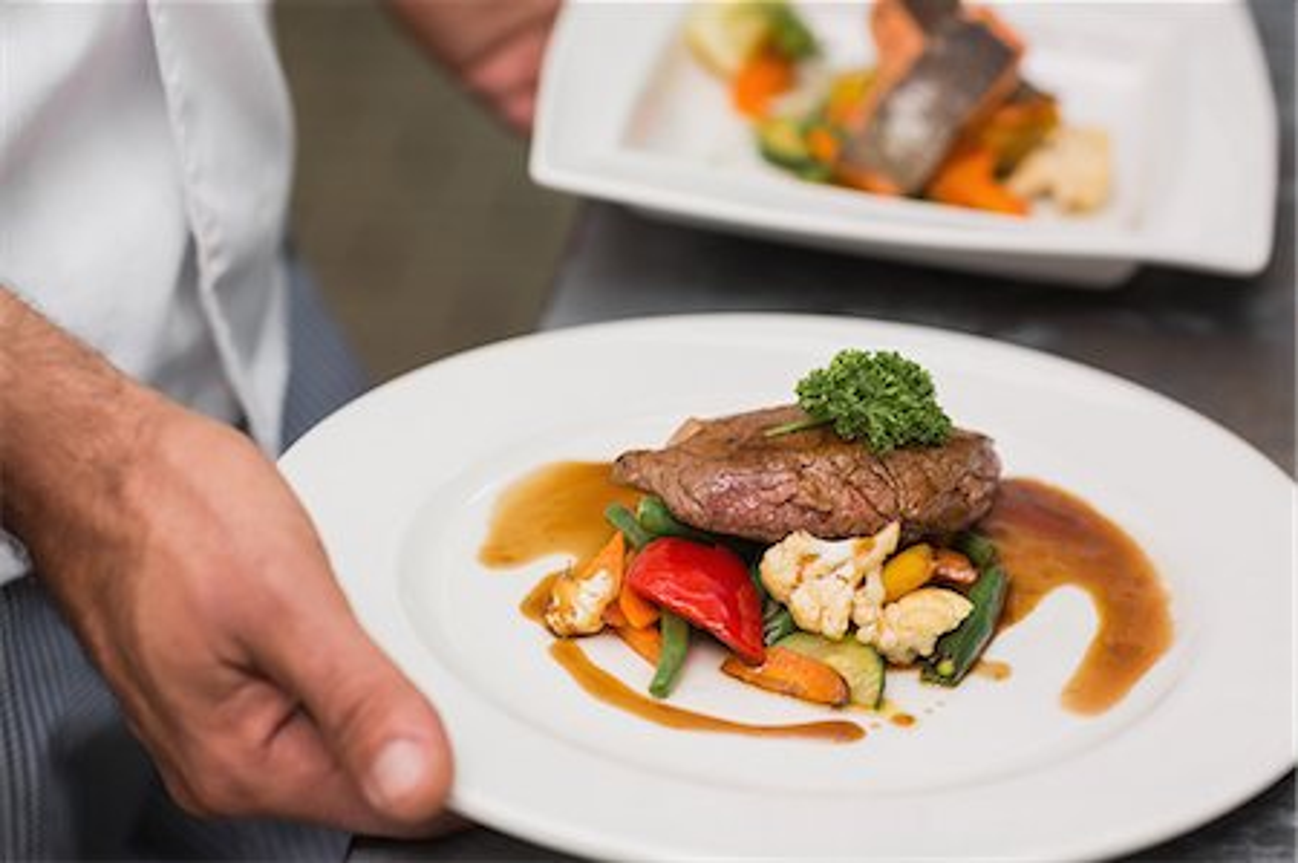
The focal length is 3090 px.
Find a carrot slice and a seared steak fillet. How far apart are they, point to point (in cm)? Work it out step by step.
Carrot slice: pixel (791, 676), depth ≈ 88.4 cm
Seared steak fillet: pixel (811, 480), depth ≈ 91.1 cm
Gap across the image ≈ 5.6 cm
Depth gap = 91.1 - 88.4 = 2.7 cm
Distance = √(gap across the image² + depth gap²) = √(5.6² + 2.7²) = 6.2 cm
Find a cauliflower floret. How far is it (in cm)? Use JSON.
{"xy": [823, 575], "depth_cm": 89.3}
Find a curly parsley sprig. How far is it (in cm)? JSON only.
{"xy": [872, 402], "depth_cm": 91.3}
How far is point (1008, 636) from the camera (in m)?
0.913
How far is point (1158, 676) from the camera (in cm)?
88.4
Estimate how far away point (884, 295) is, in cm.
116.1
